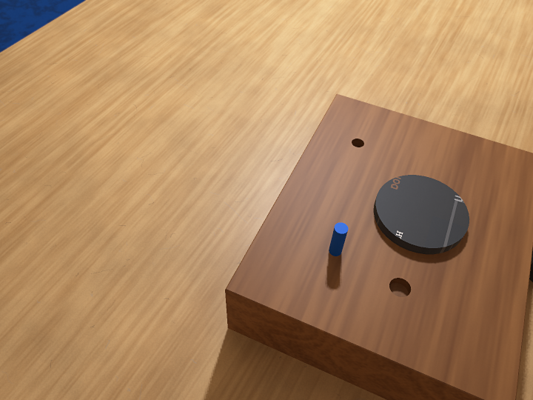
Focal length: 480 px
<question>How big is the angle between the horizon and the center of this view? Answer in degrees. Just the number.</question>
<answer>51</answer>
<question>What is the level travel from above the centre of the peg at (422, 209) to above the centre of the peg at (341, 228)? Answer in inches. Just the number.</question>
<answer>2.3</answer>
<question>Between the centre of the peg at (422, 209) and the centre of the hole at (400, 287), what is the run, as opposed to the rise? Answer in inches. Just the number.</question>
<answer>2.1</answer>
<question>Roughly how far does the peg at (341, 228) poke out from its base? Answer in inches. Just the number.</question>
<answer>0.9</answer>
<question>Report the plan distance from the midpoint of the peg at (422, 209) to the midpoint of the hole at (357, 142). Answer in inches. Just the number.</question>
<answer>2.7</answer>
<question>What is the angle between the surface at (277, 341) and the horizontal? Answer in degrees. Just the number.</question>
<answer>90</answer>
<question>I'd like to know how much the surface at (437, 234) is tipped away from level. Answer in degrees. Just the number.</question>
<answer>0</answer>
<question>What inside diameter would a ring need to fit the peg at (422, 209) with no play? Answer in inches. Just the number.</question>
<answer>2.1</answer>
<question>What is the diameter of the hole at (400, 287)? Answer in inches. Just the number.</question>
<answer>0.5</answer>
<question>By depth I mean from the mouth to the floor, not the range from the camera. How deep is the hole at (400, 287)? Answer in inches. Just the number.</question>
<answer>0.2</answer>
